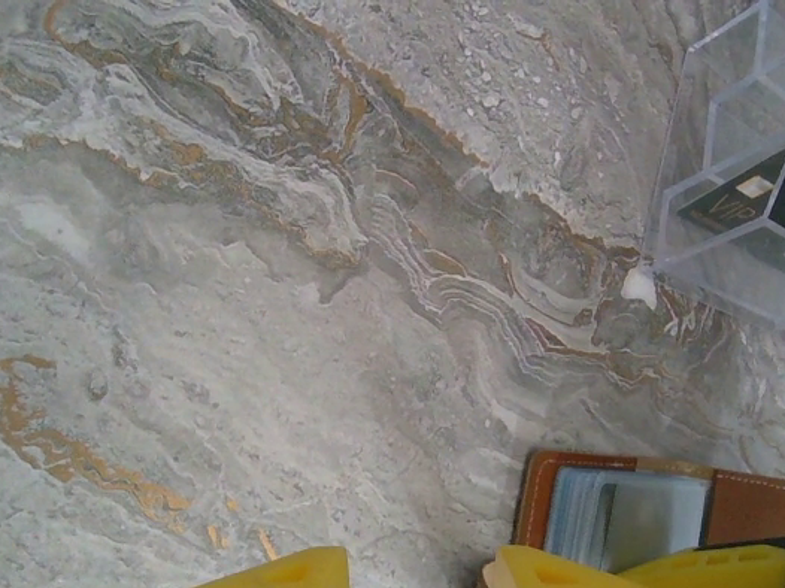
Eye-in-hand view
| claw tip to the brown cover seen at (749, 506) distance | 227 millimeters |
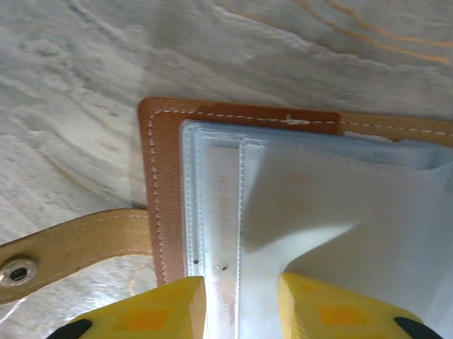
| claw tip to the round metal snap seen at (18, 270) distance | 73 millimeters |
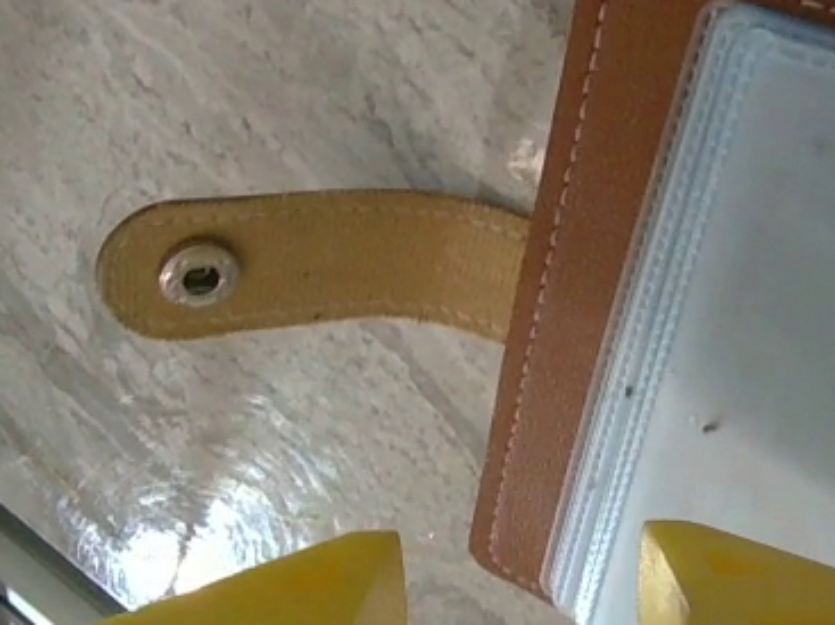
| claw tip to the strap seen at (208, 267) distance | 63 millimeters |
